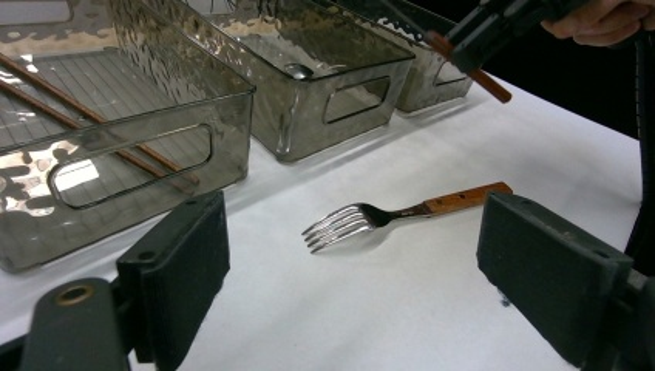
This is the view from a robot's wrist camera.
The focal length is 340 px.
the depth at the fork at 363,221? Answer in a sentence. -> The fork at 363,221 has a depth from the camera of 23.0 cm.
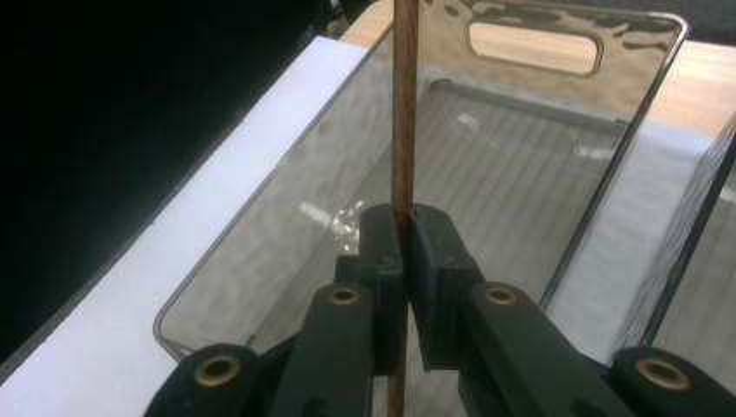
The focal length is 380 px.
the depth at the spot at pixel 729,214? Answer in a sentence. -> The spot at pixel 729,214 has a depth from the camera of 19.7 cm.
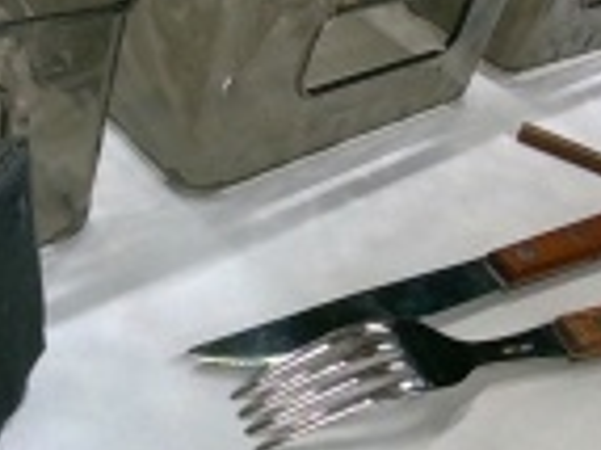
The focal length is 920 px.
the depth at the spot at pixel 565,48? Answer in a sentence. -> The spot at pixel 565,48 has a depth from the camera of 41.4 cm.
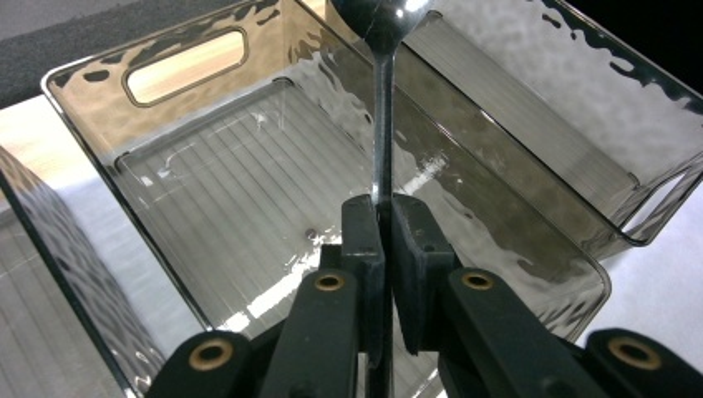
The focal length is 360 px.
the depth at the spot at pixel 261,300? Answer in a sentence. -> The spot at pixel 261,300 has a depth from the camera of 21.5 cm.
